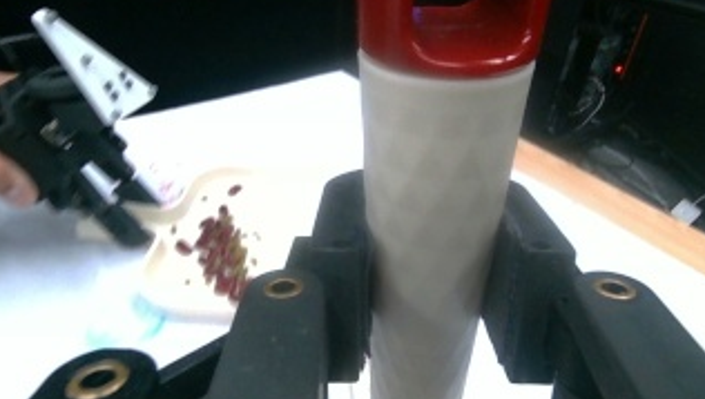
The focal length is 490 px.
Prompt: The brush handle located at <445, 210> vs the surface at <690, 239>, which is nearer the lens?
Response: The brush handle located at <445, 210>

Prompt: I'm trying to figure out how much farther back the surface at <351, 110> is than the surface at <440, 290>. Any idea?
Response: 524 millimetres

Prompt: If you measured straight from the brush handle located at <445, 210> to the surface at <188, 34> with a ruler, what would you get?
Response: 1168 millimetres

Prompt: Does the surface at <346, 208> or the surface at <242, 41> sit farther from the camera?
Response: The surface at <242, 41>

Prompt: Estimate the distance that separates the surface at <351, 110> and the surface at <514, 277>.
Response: 547 millimetres

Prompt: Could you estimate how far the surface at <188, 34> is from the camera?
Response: 1113 millimetres

